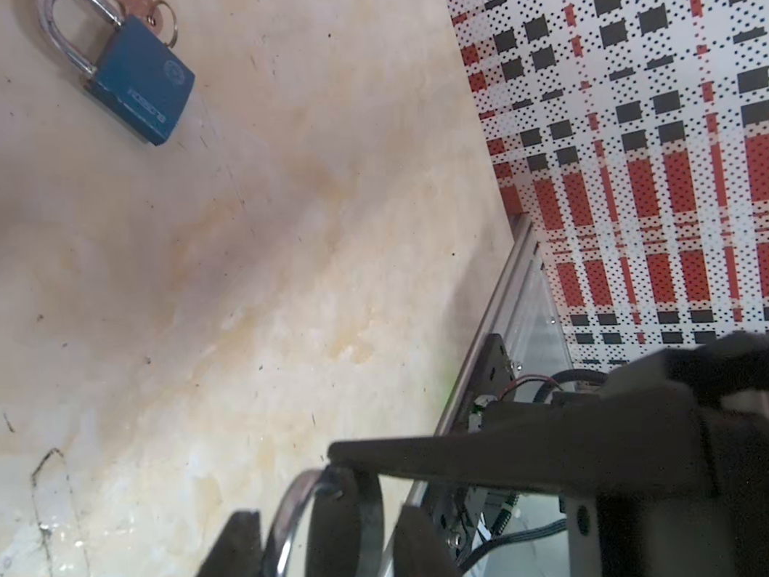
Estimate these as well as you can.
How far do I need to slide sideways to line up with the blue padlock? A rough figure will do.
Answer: Left 0.07 metres.
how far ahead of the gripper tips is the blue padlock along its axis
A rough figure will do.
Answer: 0.15 metres.
